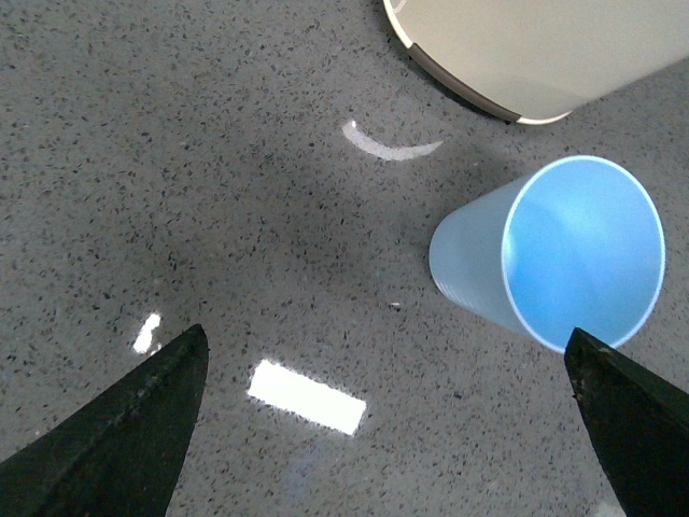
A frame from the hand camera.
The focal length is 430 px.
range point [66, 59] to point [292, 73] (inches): 4.0
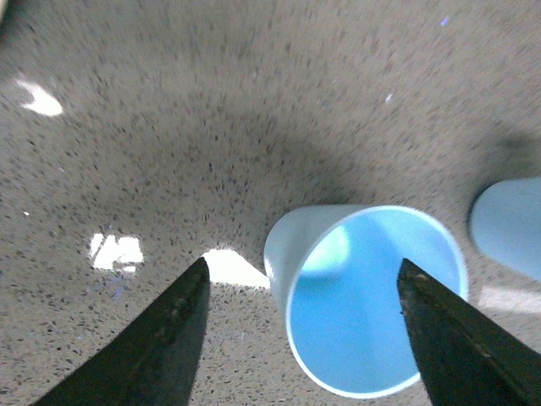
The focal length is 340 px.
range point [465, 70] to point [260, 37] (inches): 5.9
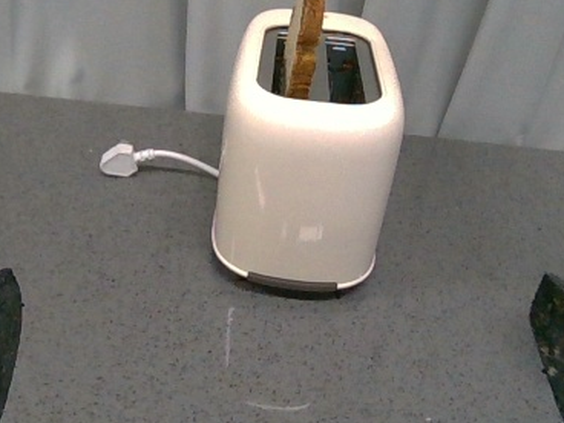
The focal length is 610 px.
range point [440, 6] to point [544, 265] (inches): 11.1
